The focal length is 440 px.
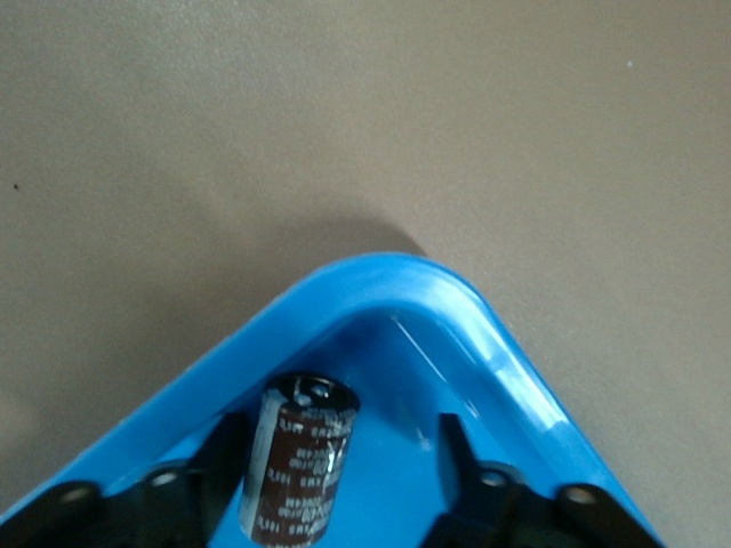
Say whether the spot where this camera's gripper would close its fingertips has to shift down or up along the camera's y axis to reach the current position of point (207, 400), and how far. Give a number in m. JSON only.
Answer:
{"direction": "up", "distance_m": 0.030}

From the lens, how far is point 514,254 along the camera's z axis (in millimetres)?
150

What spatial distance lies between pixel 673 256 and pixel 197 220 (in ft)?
0.534

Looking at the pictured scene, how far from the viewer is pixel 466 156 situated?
0.466ft

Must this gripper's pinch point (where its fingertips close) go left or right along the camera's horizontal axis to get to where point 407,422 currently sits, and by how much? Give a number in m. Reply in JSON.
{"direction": "right", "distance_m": 0.024}

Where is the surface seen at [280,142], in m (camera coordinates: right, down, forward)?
(-0.027, -0.042, 0.136)

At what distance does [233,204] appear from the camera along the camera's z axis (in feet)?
0.455

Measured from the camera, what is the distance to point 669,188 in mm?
150

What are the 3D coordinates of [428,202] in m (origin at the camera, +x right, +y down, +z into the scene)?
(0.019, -0.025, 0.144)

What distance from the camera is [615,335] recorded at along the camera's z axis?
0.159m

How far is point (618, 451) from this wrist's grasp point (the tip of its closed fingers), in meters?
0.107

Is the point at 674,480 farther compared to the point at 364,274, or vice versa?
the point at 674,480

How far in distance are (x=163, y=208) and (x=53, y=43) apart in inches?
2.11

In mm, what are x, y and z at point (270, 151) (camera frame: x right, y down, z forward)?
(-31, -39, 137)

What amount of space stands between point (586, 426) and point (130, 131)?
0.611ft

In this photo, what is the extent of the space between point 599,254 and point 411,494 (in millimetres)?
110

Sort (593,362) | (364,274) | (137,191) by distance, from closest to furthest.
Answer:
(364,274)
(137,191)
(593,362)

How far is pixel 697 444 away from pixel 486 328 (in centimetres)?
12.1

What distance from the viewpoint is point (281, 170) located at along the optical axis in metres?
0.138

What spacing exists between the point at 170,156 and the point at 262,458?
94 millimetres

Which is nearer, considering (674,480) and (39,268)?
(39,268)

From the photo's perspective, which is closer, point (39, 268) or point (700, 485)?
point (39, 268)

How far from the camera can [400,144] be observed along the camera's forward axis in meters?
0.140

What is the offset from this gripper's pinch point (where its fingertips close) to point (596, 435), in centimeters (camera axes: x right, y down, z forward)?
(9.7, -0.3, 0.3)

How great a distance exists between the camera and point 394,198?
0.468 feet

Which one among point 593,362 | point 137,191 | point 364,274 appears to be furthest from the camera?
point 593,362

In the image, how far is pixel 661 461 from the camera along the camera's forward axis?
0.172 m
